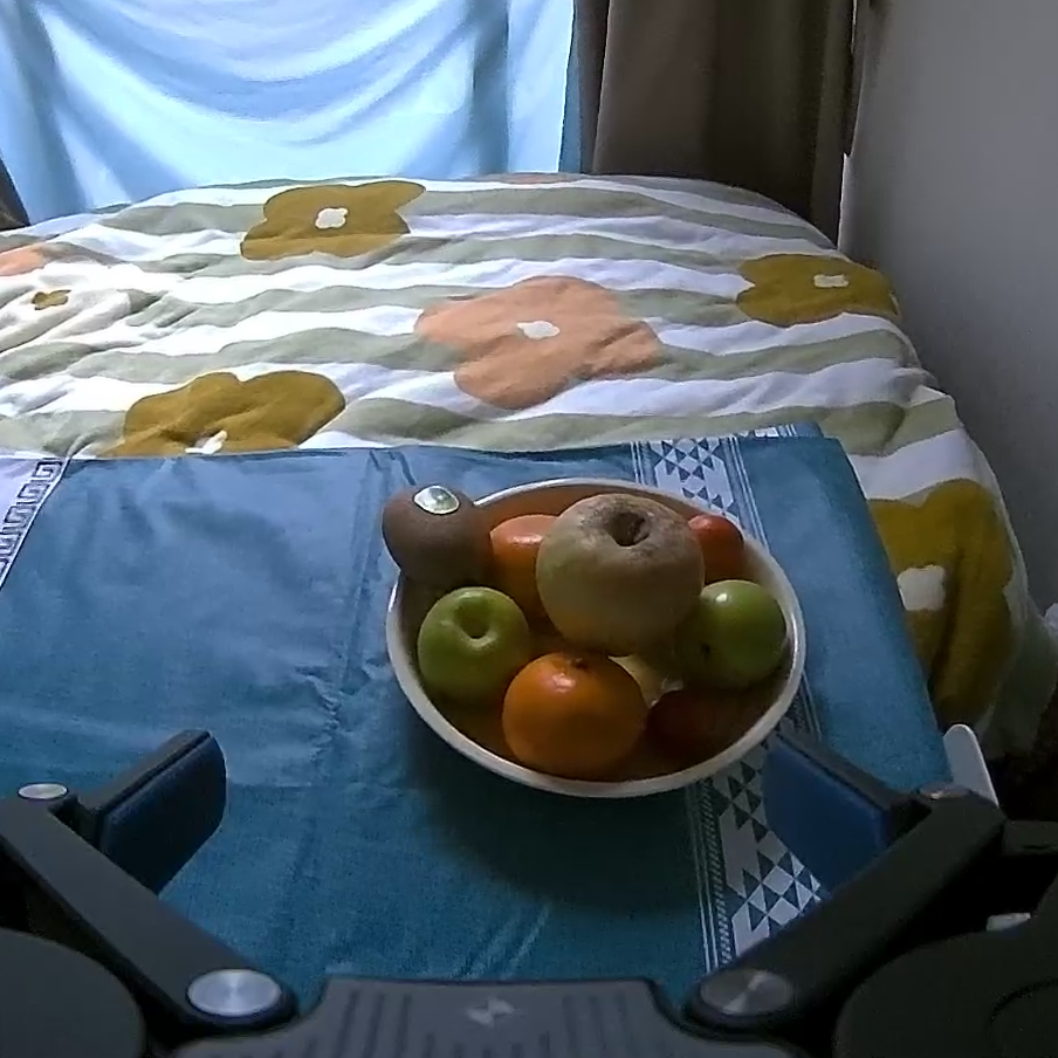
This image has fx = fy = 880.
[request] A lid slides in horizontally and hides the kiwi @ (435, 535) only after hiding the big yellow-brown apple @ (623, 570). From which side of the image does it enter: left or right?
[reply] Right
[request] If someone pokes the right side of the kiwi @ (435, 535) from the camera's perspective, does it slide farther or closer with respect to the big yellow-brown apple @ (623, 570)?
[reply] Farther
